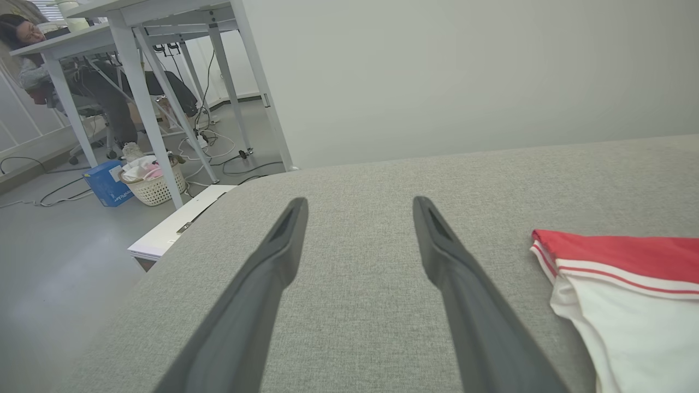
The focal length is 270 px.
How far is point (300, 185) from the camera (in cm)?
44.0
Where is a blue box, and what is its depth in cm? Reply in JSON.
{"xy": [112, 191], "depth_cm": 137.9}
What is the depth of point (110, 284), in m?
0.923
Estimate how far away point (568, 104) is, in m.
0.558
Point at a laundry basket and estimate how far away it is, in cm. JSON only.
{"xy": [151, 191], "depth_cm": 125.7}
